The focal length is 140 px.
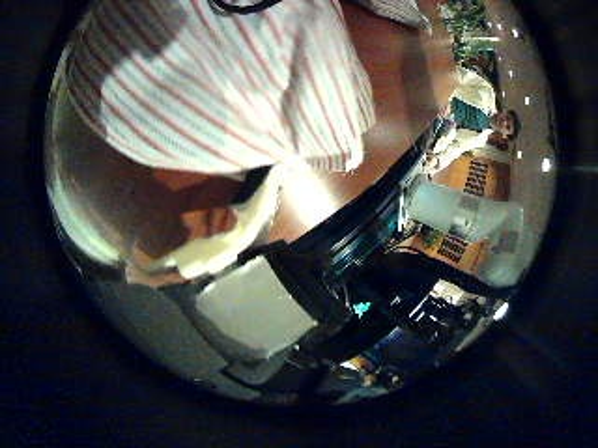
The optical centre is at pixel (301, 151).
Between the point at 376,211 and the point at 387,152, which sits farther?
the point at 376,211

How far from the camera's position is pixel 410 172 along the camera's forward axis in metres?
0.242

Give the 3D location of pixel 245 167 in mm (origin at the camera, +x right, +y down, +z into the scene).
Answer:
(-25, 7, 62)

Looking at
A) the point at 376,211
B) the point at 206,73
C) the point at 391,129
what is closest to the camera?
the point at 206,73

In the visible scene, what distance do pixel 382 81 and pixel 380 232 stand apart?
285mm

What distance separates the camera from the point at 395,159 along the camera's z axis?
11.7 centimetres

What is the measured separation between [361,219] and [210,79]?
0.826 ft

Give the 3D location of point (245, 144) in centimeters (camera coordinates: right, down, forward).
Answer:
(-2.5, -0.3, 6.1)

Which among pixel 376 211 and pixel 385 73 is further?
pixel 376 211

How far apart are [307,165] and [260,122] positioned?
0.033 metres

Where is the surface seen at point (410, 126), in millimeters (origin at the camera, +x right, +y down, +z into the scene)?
(113, -26, 123)

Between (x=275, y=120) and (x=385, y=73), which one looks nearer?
(x=275, y=120)

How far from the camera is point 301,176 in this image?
0.076 metres

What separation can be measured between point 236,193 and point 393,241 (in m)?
0.416

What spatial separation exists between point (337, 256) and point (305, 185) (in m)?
0.199

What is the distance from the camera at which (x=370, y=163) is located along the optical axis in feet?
0.330

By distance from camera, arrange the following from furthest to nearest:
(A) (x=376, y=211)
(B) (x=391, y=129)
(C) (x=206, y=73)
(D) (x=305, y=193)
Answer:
(A) (x=376, y=211)
(B) (x=391, y=129)
(D) (x=305, y=193)
(C) (x=206, y=73)

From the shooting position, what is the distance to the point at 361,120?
0.089 meters

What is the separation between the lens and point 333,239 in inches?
7.64

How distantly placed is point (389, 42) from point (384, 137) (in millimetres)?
90

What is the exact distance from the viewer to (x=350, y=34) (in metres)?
0.075

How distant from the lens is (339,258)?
7.74 inches

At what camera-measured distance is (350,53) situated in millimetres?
76
